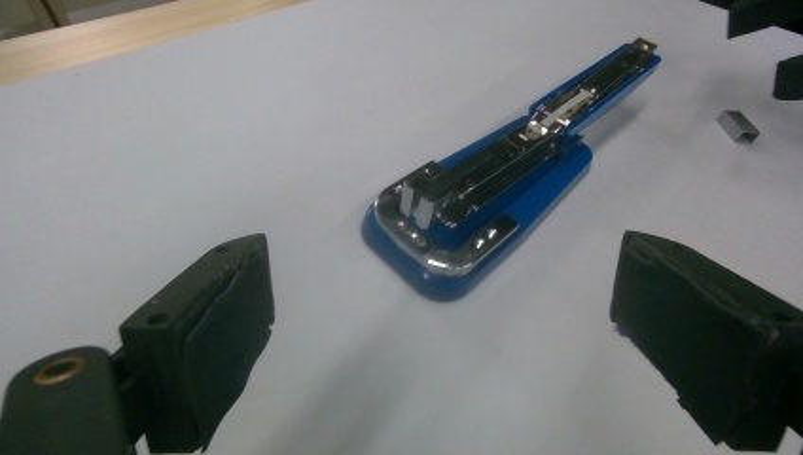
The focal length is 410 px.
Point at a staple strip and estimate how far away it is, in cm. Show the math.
Location: (739, 124)
Edges: (722, 111), (751, 140)
Size in pixels = sqrt((751 - 722)^2 + (140 - 111)^2) = 41 px
Physical size: about 2.7 cm
Depth = focal length * physical size / size in pixels = 410 * 2.7 / 41 = 27.0 cm
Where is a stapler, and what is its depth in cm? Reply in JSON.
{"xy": [493, 200], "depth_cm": 18.4}
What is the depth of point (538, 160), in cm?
20.1
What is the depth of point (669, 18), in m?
0.386
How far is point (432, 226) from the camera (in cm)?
16.9
